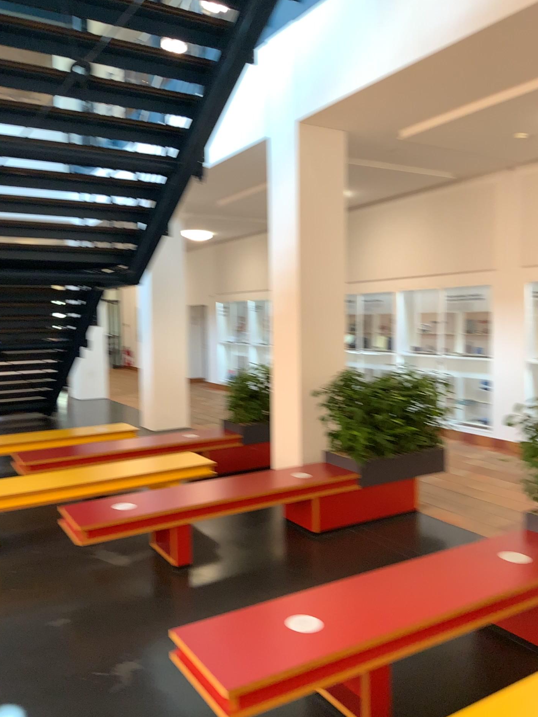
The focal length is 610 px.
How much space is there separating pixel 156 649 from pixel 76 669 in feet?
1.32

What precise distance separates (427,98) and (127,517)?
3.78 m

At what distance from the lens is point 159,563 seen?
4319 mm

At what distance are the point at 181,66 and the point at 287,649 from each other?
4.03m

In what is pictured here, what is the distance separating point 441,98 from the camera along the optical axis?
4597mm

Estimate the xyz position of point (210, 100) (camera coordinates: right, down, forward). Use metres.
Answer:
(-0.46, -2.01, 4.71)

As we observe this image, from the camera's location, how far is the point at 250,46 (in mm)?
4363

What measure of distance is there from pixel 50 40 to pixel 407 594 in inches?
158

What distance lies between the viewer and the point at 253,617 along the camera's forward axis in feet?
8.55

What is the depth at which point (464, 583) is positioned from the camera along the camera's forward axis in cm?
289

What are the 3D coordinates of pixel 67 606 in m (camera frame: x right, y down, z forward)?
(-1.21, 1.48, 3.67)

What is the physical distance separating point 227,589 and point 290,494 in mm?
914

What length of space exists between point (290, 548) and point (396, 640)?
85.2 inches

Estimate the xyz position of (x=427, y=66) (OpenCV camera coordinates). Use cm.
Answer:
(114, -211, 436)

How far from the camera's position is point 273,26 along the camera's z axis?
431 centimetres

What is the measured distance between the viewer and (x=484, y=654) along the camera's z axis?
311cm

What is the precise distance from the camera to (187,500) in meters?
4.38

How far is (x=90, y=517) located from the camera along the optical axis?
4.09 meters
